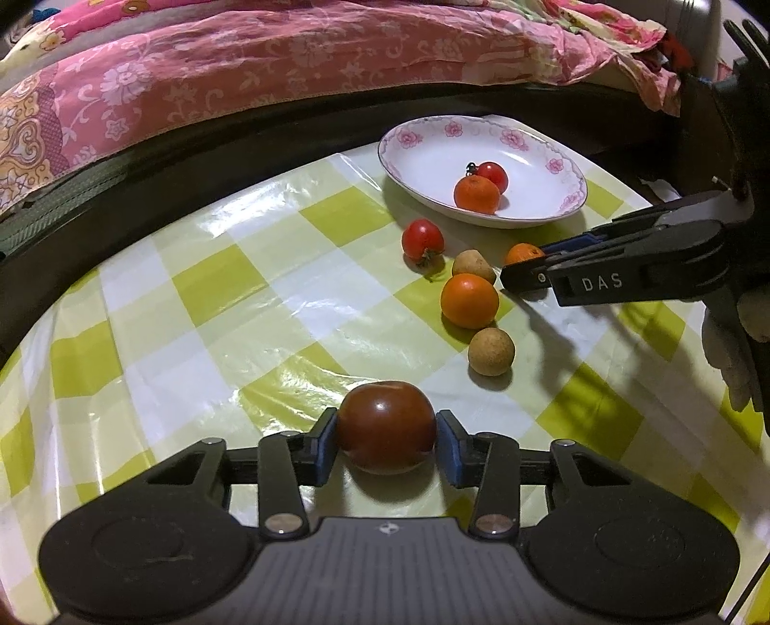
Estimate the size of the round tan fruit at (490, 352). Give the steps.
Physical size ≈ 2.7 cm
Endpoints: (487, 377), (495, 326)
Size in pixels = √((495 - 487)² + (377 - 326)²) = 52 px
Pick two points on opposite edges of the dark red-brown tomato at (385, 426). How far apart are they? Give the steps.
Physical size ≈ 3.6 cm
Endpoints: (384, 381), (388, 473)
Size in pixels = √((388 - 384)² + (473 - 381)²) = 92 px
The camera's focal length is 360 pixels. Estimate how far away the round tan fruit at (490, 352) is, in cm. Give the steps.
Distance = focal length × physical size / size in pixels = 360 × 2.7 / 52 = 18.7 cm
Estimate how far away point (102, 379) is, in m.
0.169
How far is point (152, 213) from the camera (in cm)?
24.4
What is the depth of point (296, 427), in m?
0.169
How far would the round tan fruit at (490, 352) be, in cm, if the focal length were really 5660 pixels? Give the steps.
Distance = focal length × physical size / size in pixels = 5660 × 2.7 / 52 = 293.9 cm
